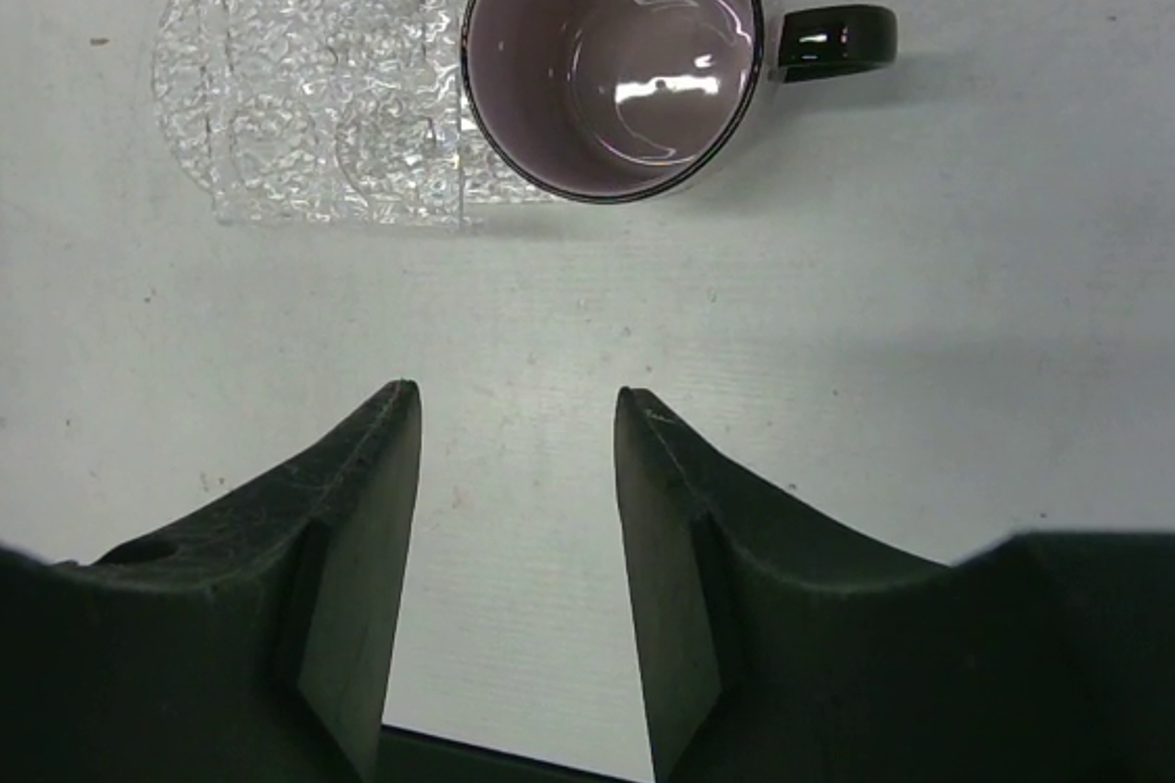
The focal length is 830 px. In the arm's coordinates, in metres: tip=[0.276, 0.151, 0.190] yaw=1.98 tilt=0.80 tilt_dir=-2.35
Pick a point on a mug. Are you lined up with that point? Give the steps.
Mug: pixel (614, 28)
Going straight down, the gripper lands at: (693, 284)
Error right in the picture ≈ -0.030 m
Error up in the picture ≈ 0.097 m
Picture right, in the arm's axes = (cos(yaw), sin(yaw)) = (cos(1.98), sin(1.98)) = (-0.398, 0.917)
Picture up, in the arm's axes = (-sin(yaw), cos(yaw)) = (-0.917, -0.398)
Move = error right × picture right + error up × picture up = -0.030 × (-0.398, 0.917) + 0.097 × (-0.917, -0.398) = (-0.077, -0.066) m
Target = tip + move = (0.276, 0.151) + (-0.077, -0.066) = (0.199, 0.085) m
Distance to move = √((-0.077)² + (-0.066)²) = 0.101 m
Lined up (within 0.02 m)? 0.101 ≥ 0.02, so no
